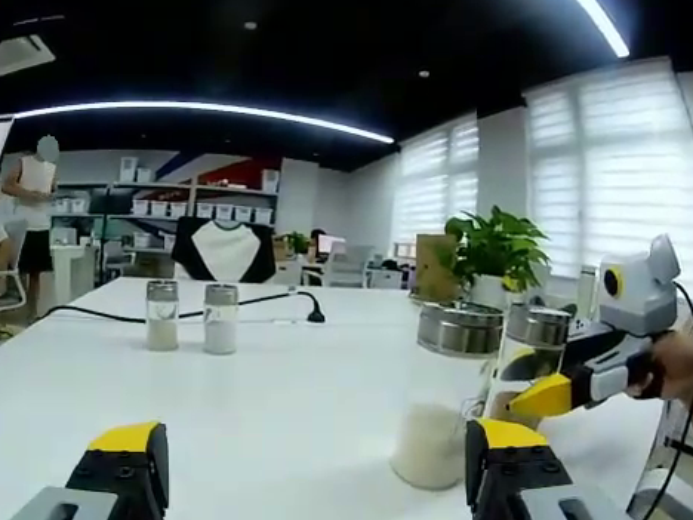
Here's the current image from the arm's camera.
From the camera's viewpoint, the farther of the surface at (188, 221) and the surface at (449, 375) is the surface at (188, 221).
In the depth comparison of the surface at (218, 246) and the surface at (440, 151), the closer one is the surface at (218, 246).
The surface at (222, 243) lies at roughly four feet from the camera.
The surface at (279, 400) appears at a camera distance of one foot.
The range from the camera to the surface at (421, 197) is thirteen feet.
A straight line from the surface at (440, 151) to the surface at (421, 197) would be two feet long.
